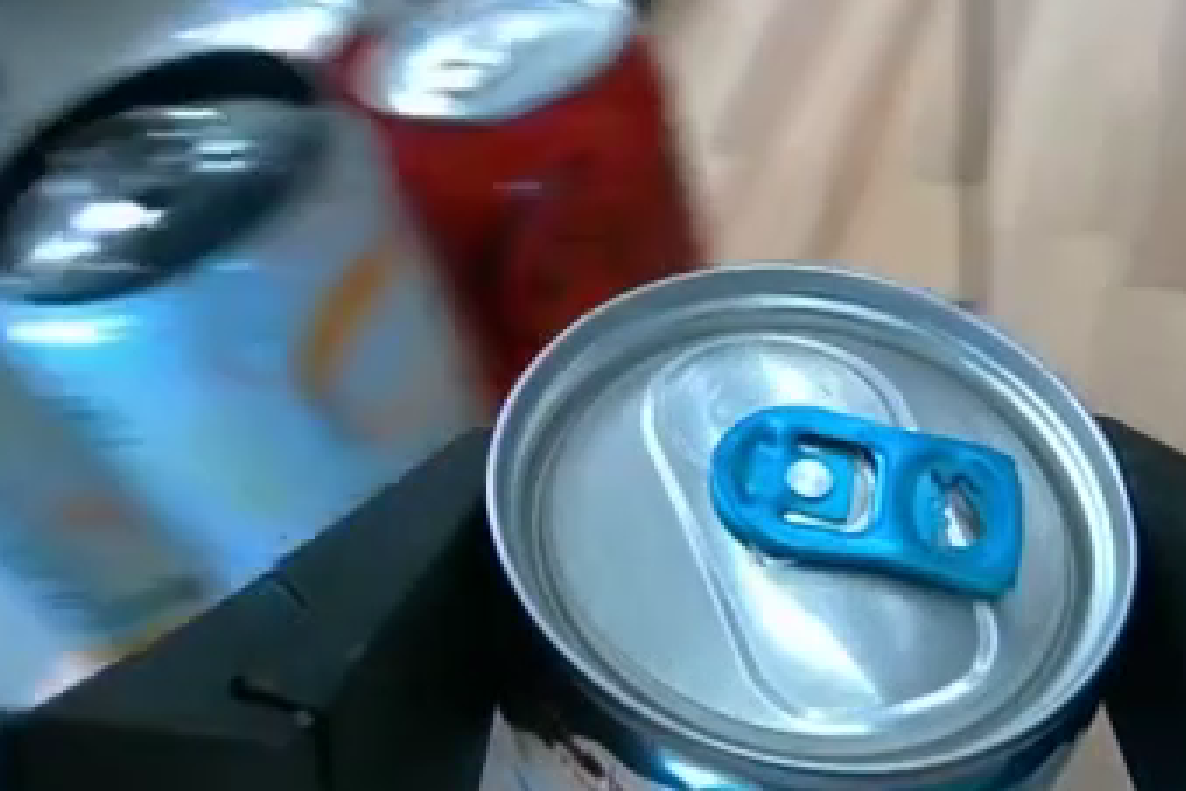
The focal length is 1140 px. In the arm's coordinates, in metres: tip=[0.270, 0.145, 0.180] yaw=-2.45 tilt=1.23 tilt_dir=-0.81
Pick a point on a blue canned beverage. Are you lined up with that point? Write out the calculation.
Blue canned beverage: at (809, 533)
Where the gripper would land if it went straight down: (790, 481)
Offset right in the image ≈ 0.003 m
Offset up in the image ≈ -0.020 m
Image right, in the arm's axes = (cos(yaw), sin(yaw)) = (cos(-2.45), sin(-2.45)) = (-0.770, -0.638)
Image up, in the arm's axes = (-sin(yaw), cos(yaw)) = (0.638, -0.770)
Move = offset right * image right + offset up * image up = 0.003 * (-0.770, -0.638) + (-0.020) * (0.638, -0.770) = (-0.015, 0.013) m
Target = tip + move = (0.270, 0.145) + (-0.015, 0.013) = (0.255, 0.158) m
Distance to move = sqrt((-0.015)^2 + 0.013^2) = 0.01985 m
Lined up (within 0.02 m)? 0.01985 < 0.02, so yes
